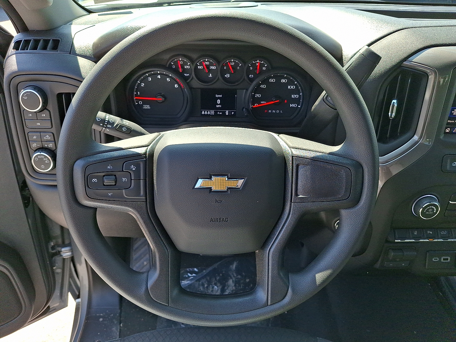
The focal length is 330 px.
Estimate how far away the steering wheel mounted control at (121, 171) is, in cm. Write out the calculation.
Edges: (85, 178), (145, 178)
Real span ~ 7.7 cm
Apparent span = 145 - 85 = 60 px
Depth = focal length * real span / apparent span = 330 * 7.7 / 60 = 42.4 cm
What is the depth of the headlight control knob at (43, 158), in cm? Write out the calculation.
Edges: (31, 160), (55, 160)
Real span ~ 4.4 cm
Apparent span = 55 - 31 = 24 px
Depth = focal length * real span / apparent span = 330 * 4.4 / 24 = 60.5 cm
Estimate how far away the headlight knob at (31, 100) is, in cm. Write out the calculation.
Edges: (19, 99), (47, 99)
Real span ~ 4.8 cm
Apparent span = 47 - 19 = 28 px
Depth = focal length * real span / apparent span = 330 * 4.8 / 28 = 56.6 cm
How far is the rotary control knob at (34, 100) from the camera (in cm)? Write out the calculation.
Edges: (19, 99), (47, 99)
Real span ~ 4.8 cm
Apparent span = 47 - 19 = 28 px
Depth = focal length * real span / apparent span = 330 * 4.8 / 28 = 56.6 cm
